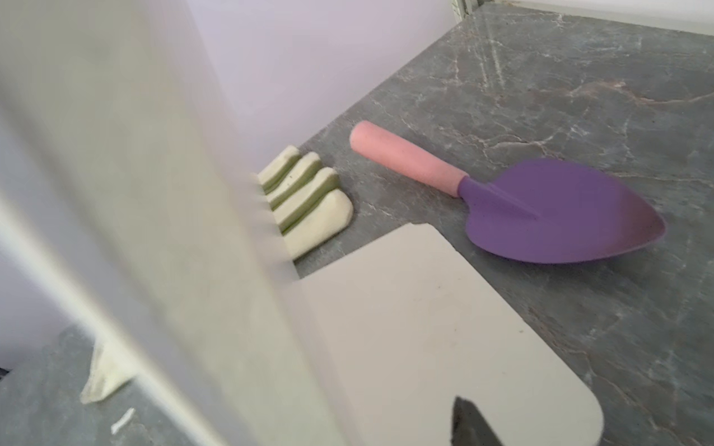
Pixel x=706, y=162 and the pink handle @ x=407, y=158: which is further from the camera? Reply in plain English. The pink handle @ x=407, y=158 is the farther one.
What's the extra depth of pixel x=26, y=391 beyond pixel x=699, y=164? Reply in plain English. Pixel x=26, y=391 sits 7.2 in further back.
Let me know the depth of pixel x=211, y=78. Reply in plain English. 15.4 in.
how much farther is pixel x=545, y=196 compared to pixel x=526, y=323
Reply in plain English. Roughly 1.2 in farther from the camera.
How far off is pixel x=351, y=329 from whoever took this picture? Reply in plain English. Pixel x=351, y=329 sits about 8.9 in away.
